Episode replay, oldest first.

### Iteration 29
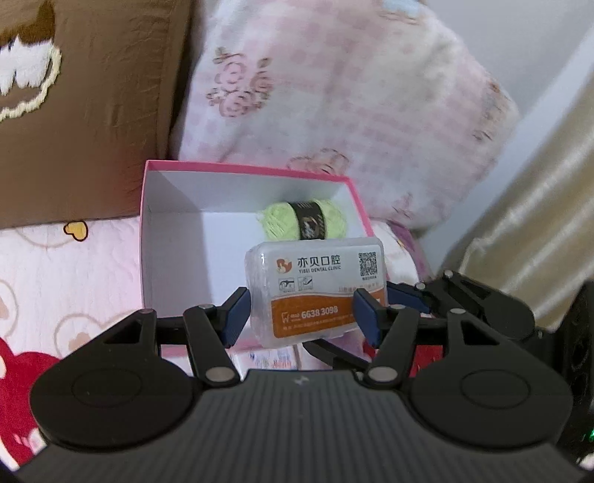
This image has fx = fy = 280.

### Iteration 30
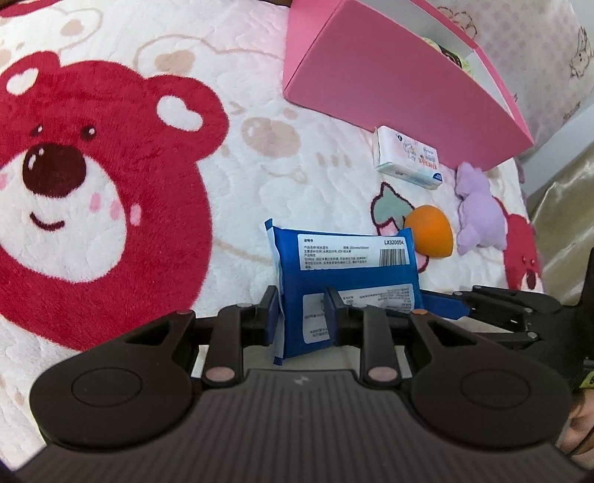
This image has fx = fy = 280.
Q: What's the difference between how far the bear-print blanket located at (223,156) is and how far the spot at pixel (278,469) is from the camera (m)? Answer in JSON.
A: {"result_m": 0.145}
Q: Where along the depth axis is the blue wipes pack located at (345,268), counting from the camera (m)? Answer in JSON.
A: {"result_m": 0.158}
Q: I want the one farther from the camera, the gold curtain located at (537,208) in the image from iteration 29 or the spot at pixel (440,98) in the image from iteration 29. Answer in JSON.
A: {"result": "gold curtain located at (537,208) in the image from iteration 29"}
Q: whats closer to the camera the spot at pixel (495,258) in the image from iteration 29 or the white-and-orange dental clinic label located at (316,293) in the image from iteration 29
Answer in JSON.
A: {"result": "white-and-orange dental clinic label located at (316,293) in the image from iteration 29"}
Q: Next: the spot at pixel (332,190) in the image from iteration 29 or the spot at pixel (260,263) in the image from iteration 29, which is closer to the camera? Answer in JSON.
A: {"result": "spot at pixel (260,263) in the image from iteration 29"}
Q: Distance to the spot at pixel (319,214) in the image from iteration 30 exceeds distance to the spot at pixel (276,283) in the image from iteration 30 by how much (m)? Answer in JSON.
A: {"result_m": 0.036}
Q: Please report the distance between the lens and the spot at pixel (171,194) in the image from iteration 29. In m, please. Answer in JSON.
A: {"result_m": 0.332}
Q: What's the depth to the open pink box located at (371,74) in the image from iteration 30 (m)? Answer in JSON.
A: {"result_m": 0.185}
